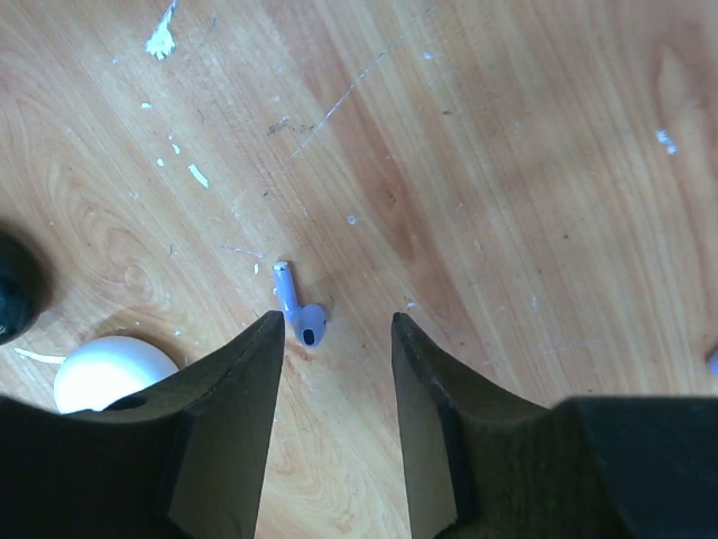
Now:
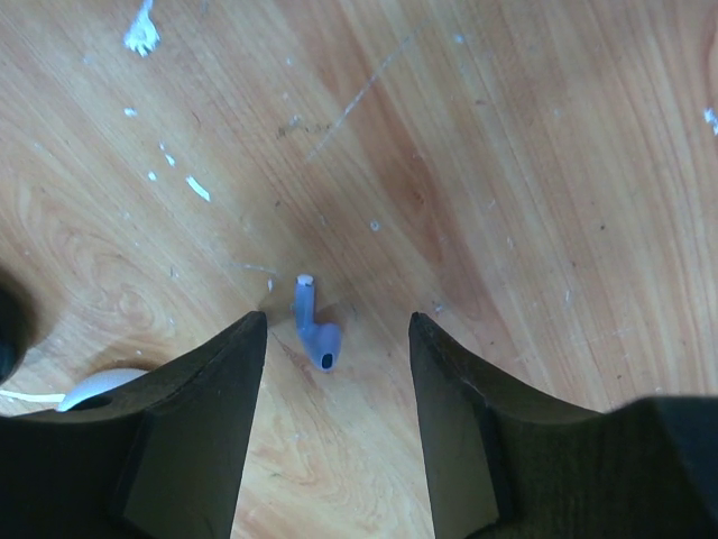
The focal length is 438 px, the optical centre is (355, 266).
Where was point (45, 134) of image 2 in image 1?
[76, 121]
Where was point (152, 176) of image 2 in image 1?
[160, 162]
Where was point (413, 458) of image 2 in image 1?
[386, 456]
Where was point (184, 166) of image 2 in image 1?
[188, 155]
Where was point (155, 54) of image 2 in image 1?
[170, 58]
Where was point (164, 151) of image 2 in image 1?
[172, 141]
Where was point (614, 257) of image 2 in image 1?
[578, 267]
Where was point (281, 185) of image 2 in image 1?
[269, 177]
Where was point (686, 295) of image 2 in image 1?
[653, 311]
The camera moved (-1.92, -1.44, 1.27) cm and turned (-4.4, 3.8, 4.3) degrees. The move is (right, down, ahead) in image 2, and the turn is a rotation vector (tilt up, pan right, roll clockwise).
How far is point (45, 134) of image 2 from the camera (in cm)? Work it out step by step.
In image 1: (76, 121)
Lens distortion: small
Without the rotation = (76, 121) rotated by (4.4, -3.8, -4.3) degrees = (12, 99)
Shift in y = 99 - 134 = -35 px
Pixels from centre = 99 - 266 = -167 px
Depth = (focal length · move down - pixels from centre · move ahead) / shift = (438 · (-1.44) - (-167) · 1.27) / (-35) = (-630.72 - (-212.09)) / (-35) = -418.63 / (-35) = 12.0 cm
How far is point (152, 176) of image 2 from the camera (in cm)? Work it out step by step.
In image 1: (160, 162)
Lens distortion: small
Without the rotation = (160, 162) rotated by (4.4, -3.8, -4.3) degrees = (110, 139)
Shift in x = 110 - 152 = -42 px
Pixels from centre = 110 - 355 = -245 px
Depth = (focal length · move right - pixels from centre · move ahead) / shift = (438 · (-1.92) - (-245) · 1.27) / (-42) = (-840.96 - (-311.15)) / (-42) = -529.81 / (-42) = 12.6 cm
